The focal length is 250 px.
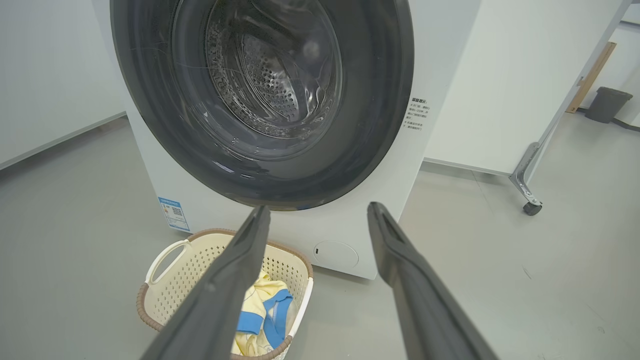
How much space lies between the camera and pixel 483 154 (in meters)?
1.025

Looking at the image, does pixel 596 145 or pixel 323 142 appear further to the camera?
pixel 596 145

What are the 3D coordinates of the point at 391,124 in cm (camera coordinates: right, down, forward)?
(9.9, -7.4, 34.0)

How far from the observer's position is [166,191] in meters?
0.603

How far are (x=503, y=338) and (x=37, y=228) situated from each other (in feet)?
4.019

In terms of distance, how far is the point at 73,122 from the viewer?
98.0 centimetres

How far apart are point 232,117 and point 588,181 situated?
167.3cm

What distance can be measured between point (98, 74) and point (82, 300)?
0.962 meters

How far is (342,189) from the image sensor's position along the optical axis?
1.383 ft

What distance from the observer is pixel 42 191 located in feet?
2.600

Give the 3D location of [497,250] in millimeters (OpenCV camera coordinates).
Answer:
(555, 222, 765)

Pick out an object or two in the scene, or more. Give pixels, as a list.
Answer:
- dark bin (605, 103)

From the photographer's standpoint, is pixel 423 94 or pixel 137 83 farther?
pixel 137 83

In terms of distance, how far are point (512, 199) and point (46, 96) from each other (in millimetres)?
1826

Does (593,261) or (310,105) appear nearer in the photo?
(310,105)

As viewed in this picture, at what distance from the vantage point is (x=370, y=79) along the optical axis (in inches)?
13.04

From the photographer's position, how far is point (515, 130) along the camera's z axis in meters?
0.949

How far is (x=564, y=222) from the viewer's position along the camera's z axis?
0.906 metres
